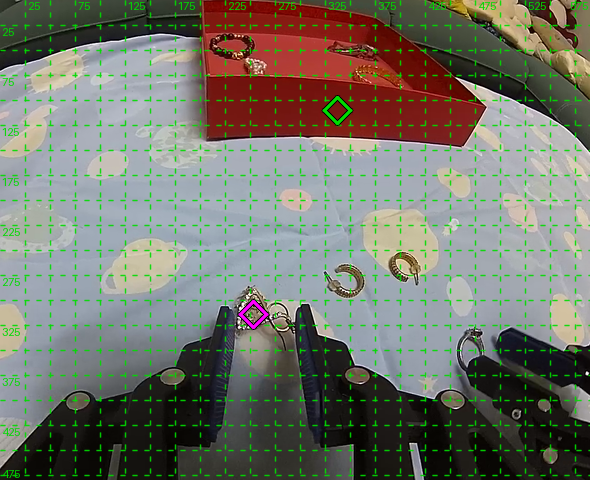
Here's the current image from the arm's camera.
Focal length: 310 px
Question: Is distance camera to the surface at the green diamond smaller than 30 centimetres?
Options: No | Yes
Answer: Yes

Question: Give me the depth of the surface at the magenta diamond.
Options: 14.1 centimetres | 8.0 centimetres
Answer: 14.1 centimetres

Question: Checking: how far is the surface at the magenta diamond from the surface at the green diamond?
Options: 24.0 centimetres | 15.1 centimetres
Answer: 15.1 centimetres

